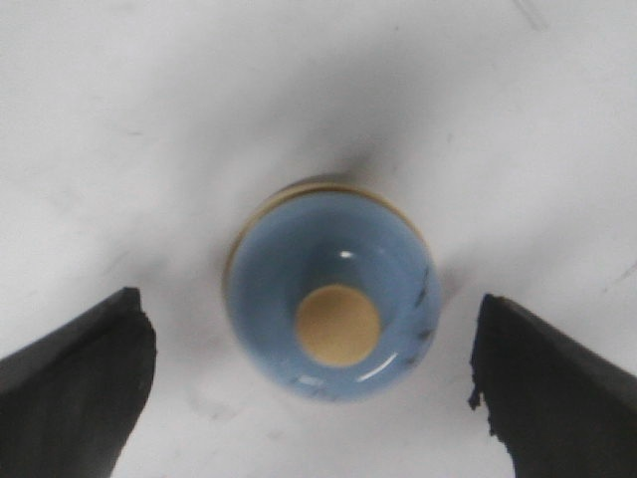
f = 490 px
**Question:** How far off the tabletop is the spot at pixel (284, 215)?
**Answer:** 2.1 cm

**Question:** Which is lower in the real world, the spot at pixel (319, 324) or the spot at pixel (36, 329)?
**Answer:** the spot at pixel (36, 329)

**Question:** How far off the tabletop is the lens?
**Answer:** 15.0 cm

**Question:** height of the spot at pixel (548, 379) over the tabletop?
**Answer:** 7.1 cm

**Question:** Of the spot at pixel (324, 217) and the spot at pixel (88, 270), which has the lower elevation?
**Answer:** the spot at pixel (88, 270)

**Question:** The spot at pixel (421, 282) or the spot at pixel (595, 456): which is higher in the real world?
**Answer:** the spot at pixel (595, 456)

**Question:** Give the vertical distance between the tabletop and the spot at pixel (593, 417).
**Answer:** 8.2 cm

